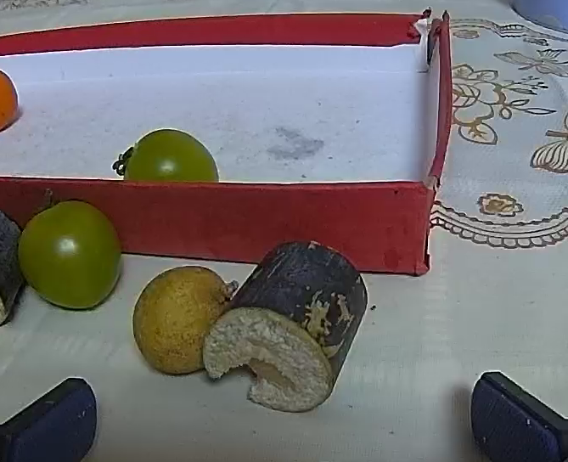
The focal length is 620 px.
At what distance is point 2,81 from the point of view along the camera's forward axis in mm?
333

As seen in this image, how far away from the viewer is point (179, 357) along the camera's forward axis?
0.565 feet

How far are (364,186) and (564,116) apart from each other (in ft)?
0.57

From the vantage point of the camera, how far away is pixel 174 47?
381mm

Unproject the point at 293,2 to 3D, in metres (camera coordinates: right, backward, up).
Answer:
(0.008, -0.535, 0.201)

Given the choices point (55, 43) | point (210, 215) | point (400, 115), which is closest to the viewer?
point (210, 215)

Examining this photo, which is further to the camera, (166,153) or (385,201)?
(166,153)

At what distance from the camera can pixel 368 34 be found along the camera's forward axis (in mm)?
356

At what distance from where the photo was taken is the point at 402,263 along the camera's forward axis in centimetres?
20.9

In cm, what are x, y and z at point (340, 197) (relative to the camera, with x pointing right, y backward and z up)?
(1.8, -19.7, 1.0)

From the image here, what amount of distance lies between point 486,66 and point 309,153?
6.20 inches

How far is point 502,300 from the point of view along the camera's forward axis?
0.646 ft

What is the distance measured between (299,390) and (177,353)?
3.6cm

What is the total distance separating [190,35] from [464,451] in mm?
307

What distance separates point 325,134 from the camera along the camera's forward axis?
0.996 feet

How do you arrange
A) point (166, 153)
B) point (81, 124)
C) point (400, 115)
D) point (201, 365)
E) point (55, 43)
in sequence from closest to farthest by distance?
point (201, 365) → point (166, 153) → point (400, 115) → point (81, 124) → point (55, 43)

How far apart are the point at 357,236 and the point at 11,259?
11.7 cm

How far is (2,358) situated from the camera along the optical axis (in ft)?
0.62

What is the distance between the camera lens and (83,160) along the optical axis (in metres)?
0.30

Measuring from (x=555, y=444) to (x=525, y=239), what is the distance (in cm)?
14.2

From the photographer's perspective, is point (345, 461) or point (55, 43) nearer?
point (345, 461)

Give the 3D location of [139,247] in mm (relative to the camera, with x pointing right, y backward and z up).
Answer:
(-52, -227, -6)

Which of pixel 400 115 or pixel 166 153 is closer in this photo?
pixel 166 153
